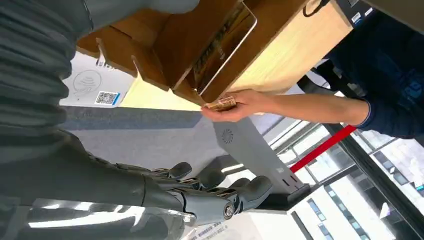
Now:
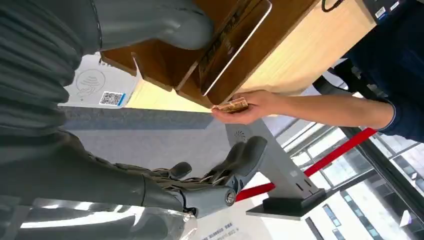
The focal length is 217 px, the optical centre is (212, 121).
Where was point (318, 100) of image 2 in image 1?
[303, 99]
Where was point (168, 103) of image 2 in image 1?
[160, 102]
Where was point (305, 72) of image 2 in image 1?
[289, 72]
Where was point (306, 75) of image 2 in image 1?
[290, 74]
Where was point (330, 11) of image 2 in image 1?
[310, 16]
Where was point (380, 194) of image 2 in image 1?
[361, 188]
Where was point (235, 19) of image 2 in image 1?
[226, 28]
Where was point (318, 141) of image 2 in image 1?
[303, 138]
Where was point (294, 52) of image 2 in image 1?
[279, 54]
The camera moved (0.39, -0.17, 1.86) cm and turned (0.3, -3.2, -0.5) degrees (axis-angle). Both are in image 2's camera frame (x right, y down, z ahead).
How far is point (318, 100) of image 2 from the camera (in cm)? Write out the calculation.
In image 1: (303, 99)
Lens distortion: small
Without the rotation = (303, 99) rotated by (-0.3, 3.2, 0.5) degrees = (318, 100)
Parallax in x = 318 - 318 = 0 px, too small to triangulate
Estimated depth ≈ 46.8 cm
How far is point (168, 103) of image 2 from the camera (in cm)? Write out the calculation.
In image 1: (160, 102)
Lens distortion: small
Without the rotation = (160, 102) rotated by (-0.3, 3.2, 0.5) degrees = (173, 103)
Parallax in x = 173 - 168 = 5 px, too small to triangulate
Estimated depth ≈ 35.8 cm
